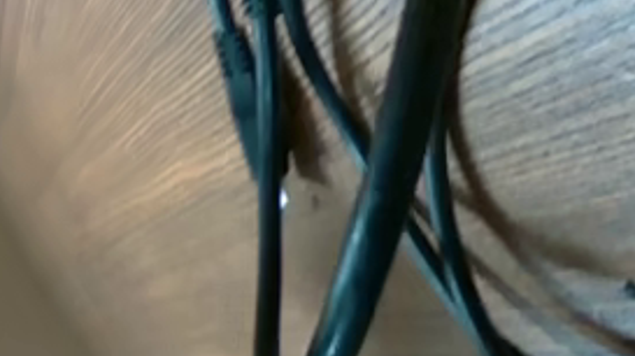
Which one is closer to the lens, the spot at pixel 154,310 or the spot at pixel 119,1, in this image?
the spot at pixel 119,1
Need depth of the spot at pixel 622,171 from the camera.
0.135 m
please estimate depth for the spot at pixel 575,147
0.141 m
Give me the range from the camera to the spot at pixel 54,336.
0.690 m
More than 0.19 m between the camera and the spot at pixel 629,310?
no
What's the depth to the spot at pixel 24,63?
0.403 m
